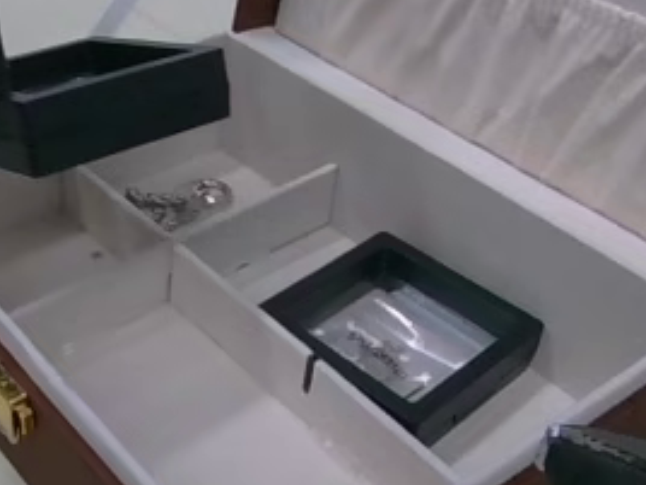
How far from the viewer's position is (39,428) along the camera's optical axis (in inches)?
9.44

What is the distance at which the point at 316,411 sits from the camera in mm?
290

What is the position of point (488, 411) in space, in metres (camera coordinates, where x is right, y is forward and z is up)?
(0.052, 0.311, -0.055)

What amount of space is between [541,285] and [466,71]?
8.5 centimetres

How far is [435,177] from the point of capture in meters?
0.34

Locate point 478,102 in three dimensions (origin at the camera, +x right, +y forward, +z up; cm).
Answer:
(5.3, 35.6, 4.8)

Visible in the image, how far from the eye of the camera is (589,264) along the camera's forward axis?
1.010ft

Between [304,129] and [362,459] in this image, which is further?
[304,129]

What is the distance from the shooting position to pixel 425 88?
1.211 feet

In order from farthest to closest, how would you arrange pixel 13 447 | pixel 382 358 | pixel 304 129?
pixel 304 129 → pixel 382 358 → pixel 13 447

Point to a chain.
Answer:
(167,206)

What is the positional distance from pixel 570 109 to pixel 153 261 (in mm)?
147

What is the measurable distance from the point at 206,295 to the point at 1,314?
0.286 feet

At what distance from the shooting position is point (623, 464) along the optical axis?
0.09 meters

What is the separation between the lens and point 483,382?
0.30 metres

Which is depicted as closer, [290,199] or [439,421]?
[439,421]

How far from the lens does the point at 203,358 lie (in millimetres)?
311

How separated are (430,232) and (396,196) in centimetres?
1.9
